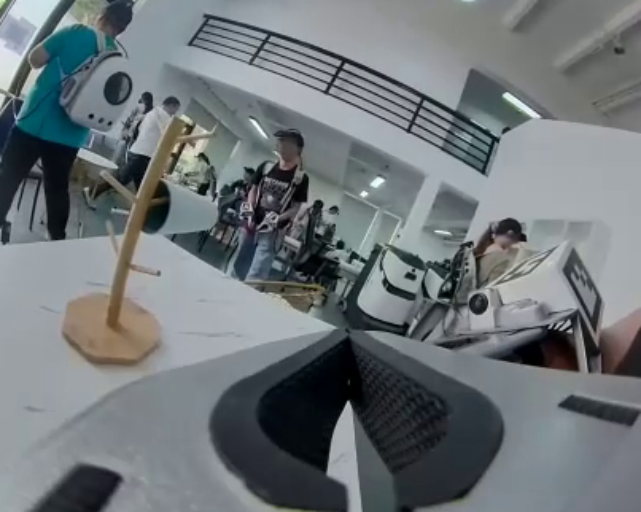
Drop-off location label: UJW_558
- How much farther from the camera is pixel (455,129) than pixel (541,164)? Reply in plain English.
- The gap is 1.11 m.
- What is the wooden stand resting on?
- The wooden stand is on the white tabletop.
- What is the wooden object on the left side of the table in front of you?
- A wooden mug tree
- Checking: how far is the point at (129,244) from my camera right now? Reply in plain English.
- Approximately 0.30 m.
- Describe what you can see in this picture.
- A gripper is over a white tabletop with a wooden peg stand and a cup on it, in a busy white room where several people are standing or working near tables below a railed balcony.
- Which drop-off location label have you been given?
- UJW_558
